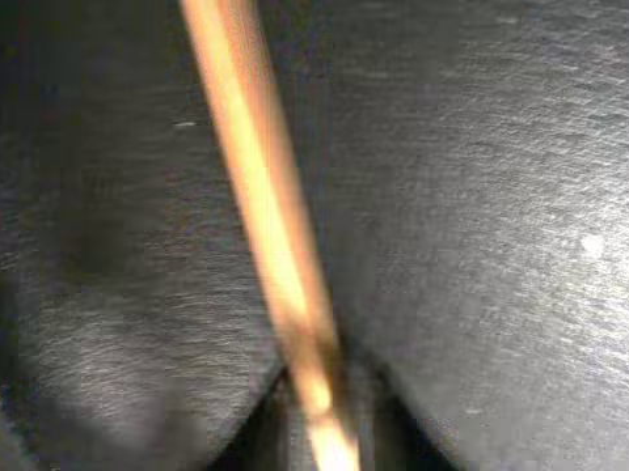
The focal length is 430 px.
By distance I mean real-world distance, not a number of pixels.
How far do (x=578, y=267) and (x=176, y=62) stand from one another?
0.090m

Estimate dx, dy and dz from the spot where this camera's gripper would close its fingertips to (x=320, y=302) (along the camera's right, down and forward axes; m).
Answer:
(-0.002, -0.020, -0.008)

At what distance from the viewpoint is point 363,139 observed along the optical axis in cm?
8.1

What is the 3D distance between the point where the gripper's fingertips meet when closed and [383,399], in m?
0.020

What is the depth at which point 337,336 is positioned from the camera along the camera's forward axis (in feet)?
0.301

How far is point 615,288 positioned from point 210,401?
0.093 metres

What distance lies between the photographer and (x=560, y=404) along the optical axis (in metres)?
0.096

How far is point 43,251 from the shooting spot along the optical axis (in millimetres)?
90

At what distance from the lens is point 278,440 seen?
0.267 ft

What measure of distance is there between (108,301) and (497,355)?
86 mm

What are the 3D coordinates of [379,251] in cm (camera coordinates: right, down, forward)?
(1.3, 0.3, 8.8)

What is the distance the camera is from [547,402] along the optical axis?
9.6 centimetres

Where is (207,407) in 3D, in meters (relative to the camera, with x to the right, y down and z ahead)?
(-0.025, 0.040, 0.100)

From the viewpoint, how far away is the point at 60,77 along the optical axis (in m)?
0.081

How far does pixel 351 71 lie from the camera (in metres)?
0.078

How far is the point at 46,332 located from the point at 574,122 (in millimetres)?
118

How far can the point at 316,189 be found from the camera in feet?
0.277

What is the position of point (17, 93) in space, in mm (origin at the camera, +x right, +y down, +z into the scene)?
(-56, -27, 82)

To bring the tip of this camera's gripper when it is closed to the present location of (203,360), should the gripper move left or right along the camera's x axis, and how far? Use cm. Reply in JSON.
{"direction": "left", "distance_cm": 2.8}

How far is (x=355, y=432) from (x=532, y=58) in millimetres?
85

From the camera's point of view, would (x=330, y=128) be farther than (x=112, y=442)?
No

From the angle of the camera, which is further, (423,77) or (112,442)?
(112,442)

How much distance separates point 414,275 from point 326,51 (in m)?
0.047

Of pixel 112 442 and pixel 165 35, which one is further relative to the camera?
pixel 112 442
